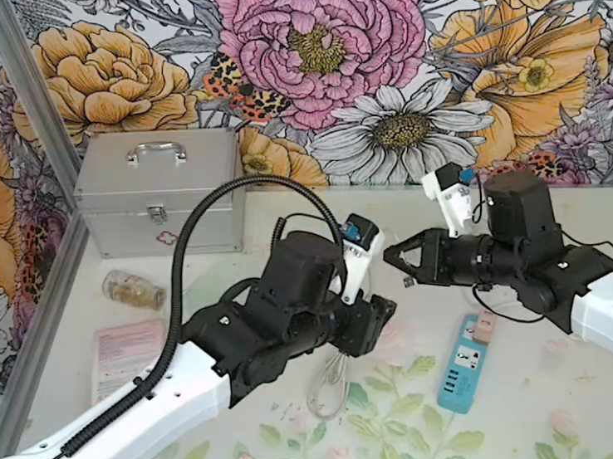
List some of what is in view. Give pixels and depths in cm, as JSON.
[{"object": "small clear jar", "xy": [118, 285], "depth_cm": 104.6}]
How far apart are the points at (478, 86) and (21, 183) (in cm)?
79.9
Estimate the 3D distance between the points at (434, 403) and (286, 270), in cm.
47.1
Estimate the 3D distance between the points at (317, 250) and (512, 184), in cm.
22.0
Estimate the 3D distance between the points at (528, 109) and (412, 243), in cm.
49.9
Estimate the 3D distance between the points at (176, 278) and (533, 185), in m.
0.363
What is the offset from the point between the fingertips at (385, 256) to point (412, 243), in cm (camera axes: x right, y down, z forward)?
3.1, -1.7, -3.7
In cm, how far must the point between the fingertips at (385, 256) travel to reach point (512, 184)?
21.3
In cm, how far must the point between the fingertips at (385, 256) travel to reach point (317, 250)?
22.8
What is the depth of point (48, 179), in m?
1.165
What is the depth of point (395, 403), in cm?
95.3
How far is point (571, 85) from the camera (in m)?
1.091
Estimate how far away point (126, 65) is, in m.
1.059
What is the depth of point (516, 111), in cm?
113.9
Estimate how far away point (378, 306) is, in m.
0.702
